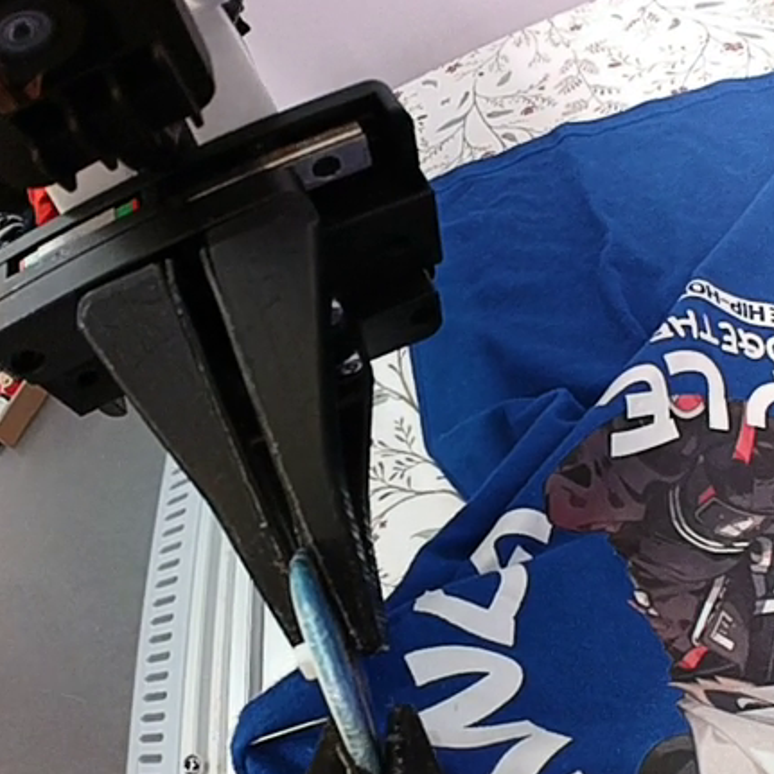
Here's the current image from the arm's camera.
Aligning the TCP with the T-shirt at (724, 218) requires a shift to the right.
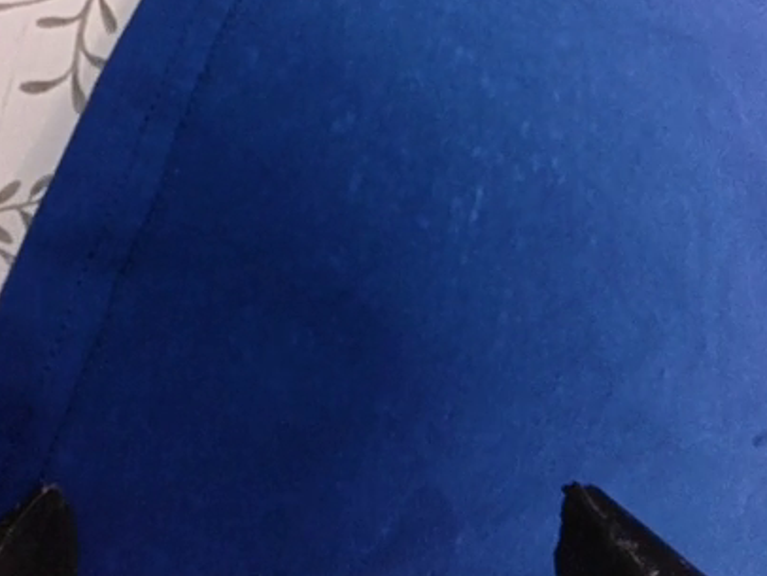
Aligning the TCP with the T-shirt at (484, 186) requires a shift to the right.
